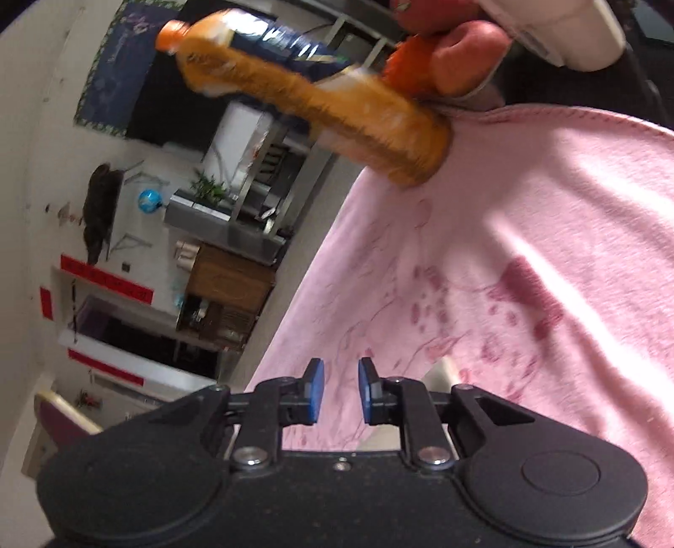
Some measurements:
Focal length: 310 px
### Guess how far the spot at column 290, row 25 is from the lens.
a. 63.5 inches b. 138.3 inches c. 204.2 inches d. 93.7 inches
a.

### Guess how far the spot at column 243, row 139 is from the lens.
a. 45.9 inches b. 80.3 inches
b.

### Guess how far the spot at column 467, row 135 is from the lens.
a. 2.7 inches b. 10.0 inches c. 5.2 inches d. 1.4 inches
b.

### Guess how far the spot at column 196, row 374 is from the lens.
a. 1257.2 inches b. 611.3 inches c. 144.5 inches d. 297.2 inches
c.

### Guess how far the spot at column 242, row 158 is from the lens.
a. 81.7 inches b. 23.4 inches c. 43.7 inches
a.

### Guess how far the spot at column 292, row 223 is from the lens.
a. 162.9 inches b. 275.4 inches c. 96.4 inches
c.

